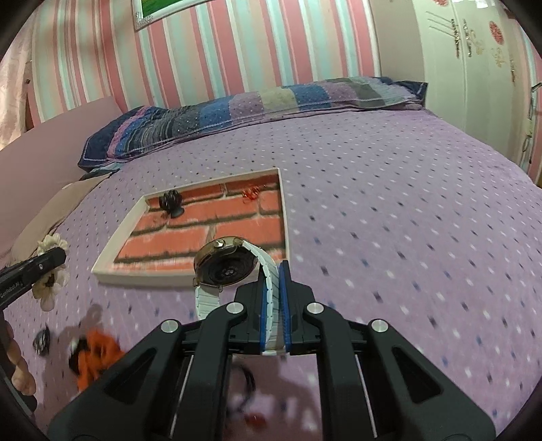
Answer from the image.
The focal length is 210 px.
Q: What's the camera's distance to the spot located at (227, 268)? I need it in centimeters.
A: Approx. 13.3 cm
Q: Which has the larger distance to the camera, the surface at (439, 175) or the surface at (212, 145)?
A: The surface at (212, 145)
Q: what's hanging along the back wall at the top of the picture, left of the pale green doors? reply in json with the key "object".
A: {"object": "striped curtain"}
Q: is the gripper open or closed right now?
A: the gripper looks closed, with its dark jaws together.
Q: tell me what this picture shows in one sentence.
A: a robot gripper holds a curved, shiny brown and pale item over a bed with a patterned purple-grey cover, where a shallow white-rimmed tray with a brown inside sits among some small objects.
